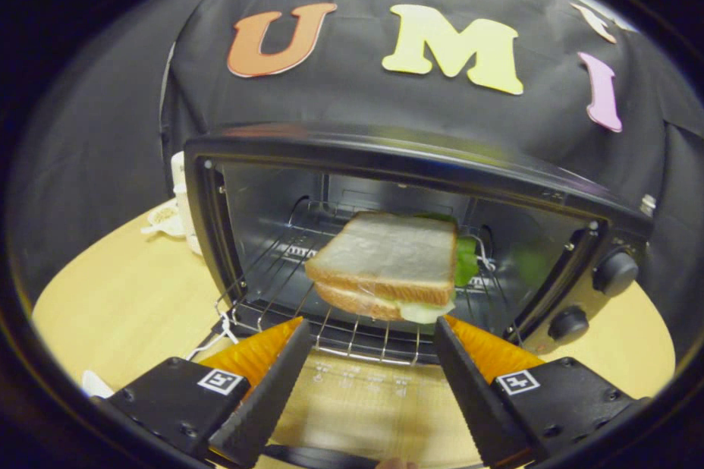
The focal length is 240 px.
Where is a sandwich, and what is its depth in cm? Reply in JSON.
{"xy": [383, 268], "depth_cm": 14.8}
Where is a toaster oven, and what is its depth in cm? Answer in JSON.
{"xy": [281, 177], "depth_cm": 21.4}
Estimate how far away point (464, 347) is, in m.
0.10
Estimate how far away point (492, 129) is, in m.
0.46
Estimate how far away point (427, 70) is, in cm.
42.4
